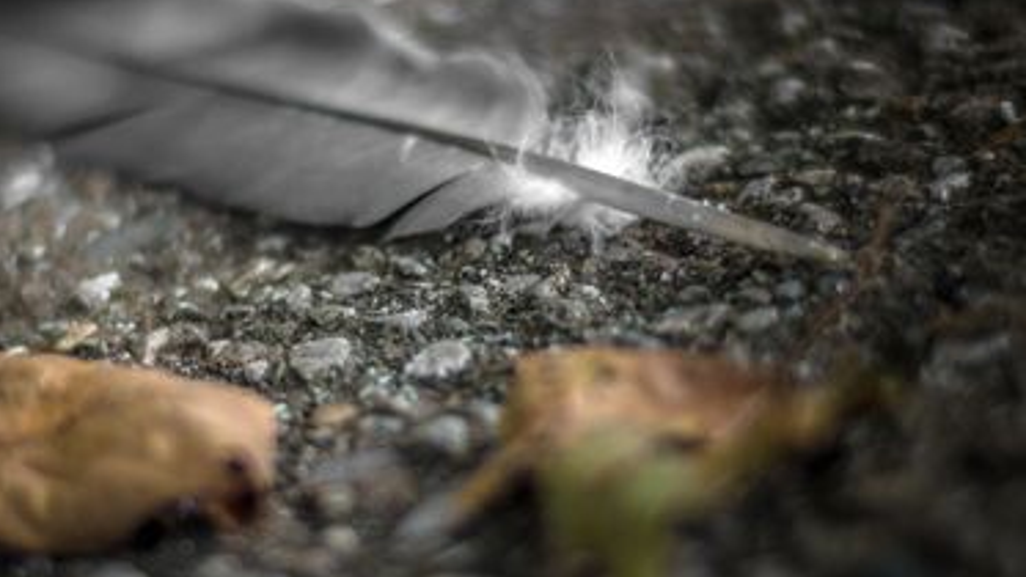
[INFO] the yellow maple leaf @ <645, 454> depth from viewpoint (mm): 184
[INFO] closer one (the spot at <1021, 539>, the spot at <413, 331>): spot at <1021, 539>
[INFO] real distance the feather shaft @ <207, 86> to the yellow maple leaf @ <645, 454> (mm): 99
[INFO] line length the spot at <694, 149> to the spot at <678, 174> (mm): 5
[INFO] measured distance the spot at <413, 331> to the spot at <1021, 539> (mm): 70
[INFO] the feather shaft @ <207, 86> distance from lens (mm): 266
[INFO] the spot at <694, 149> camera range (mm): 244
